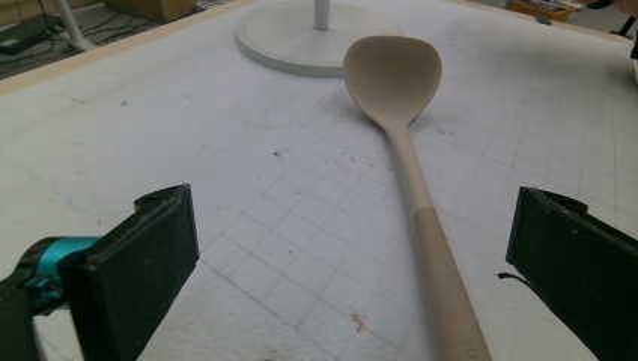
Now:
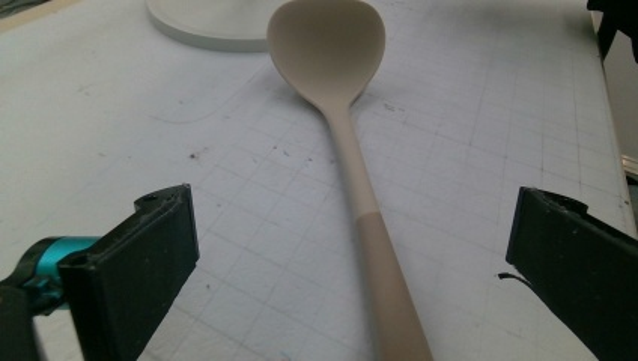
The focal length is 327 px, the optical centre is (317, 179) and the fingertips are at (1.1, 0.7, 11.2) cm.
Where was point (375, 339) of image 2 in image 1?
[428, 307]
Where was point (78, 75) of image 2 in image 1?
[184, 85]
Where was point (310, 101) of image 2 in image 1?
[373, 119]
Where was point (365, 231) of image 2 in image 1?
[422, 221]
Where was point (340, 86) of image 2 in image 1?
[400, 109]
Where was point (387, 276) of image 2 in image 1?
[439, 258]
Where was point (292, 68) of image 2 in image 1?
[361, 92]
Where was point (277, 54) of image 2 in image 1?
[350, 81]
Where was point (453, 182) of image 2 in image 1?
[496, 196]
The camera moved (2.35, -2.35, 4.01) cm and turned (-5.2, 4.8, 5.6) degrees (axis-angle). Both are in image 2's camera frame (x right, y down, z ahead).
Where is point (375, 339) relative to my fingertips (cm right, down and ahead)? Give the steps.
In image 1: (428, 307)
Lens distortion: small
Corrected for the turn = (428, 307) rotated by (5.2, -4.8, -5.6) degrees = (405, 262)
Parallax in y = 262 - 339 = -77 px
Pixels from centre = 262 - 179 = 83 px
Depth = (focal length * move down - pixels from centre * move ahead) / parallax = (327 * (-2.35) - 83 * 4.01) / (-77) = (-768.45 - 332.83) / (-77) = -1101.28 / (-77) = 14.3 cm
Right of the camera = (x - centre x) * depth / focal length = (375 - 317) * 14.3 / 327 = 2.5 cm
Down from the camera = (y - centre y) * depth / focal length = (339 - 179) * 14.3 / 327 = 7.0 cm
From the fingertips = (right, down, depth) - fingertips = (2.5, 7.0, 14.3) - (1.1, 0.7, 11.2) = (1.4, 6.3, 3.1) cm
Would closing now pinch that exact spot? no
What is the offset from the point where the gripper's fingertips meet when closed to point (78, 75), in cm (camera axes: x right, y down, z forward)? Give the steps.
In image 1: (184, 85)
Lens distortion: small
Corrected for the turn = (184, 85) rotated by (5.2, -4.8, -5.6) degrees = (135, 63)
Parallax in x = 135 - 78 = 57 px
Pixels from centre = 135 - 317 = -182 px
Depth = (focal length * move right - pixels from centre * move ahead) / parallax = (327 * 2.35 - (-182) * 4.01) / 57 = (768.45 - (-729.82)) / 57 = 1498.27 / 57 = 26.3 cm
Right of the camera: about -19.4 cm
Down from the camera: about -8.4 cm
From the fingertips = (right, down, depth) - fingertips = (-19.4, -8.4, 26.3) - (1.1, 0.7, 11.2) = (-20.5, -9.1, 15.1) cm
Would closing now pinch that exact spot? no
